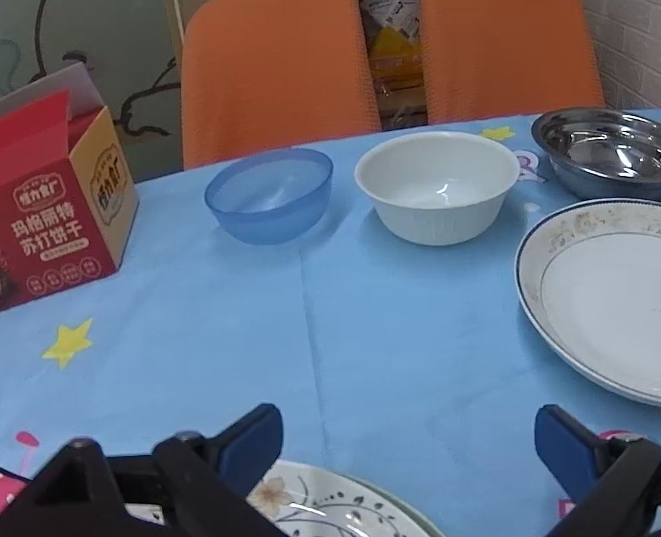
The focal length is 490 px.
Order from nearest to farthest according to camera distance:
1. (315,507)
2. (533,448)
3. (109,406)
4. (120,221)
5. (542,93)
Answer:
1. (315,507)
2. (533,448)
3. (109,406)
4. (120,221)
5. (542,93)

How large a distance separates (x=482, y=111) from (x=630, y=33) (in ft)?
1.406

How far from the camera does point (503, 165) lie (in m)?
0.326

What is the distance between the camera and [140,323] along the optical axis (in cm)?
32.1

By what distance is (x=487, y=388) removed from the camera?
233mm

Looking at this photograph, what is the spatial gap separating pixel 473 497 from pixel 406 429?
4.8 cm

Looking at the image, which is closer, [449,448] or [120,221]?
[449,448]

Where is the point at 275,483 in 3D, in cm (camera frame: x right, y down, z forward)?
(-2.5, 8.7, 18.7)

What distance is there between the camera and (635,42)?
32.91 inches

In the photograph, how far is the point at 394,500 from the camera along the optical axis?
16.8 centimetres

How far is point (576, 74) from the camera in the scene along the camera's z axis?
32.73 inches

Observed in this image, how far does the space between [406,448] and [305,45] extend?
0.755 m

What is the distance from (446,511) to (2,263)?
380 mm

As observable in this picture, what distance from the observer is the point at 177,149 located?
1.453 m

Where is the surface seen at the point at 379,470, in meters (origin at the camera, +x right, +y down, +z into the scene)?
(0.020, 0.092, 0.209)

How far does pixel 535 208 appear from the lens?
343 mm

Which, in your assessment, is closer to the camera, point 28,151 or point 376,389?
point 376,389

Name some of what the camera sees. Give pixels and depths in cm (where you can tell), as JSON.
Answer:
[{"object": "steel bowl", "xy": [616, 152], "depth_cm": 36.0}, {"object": "white bowl", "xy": [438, 191], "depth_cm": 37.0}, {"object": "flower-patterned plate", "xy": [340, 509], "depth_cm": 17.5}, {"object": "blue plastic bowl", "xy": [269, 195]}, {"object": "red cracker box", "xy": [12, 224], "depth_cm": 32.9}]
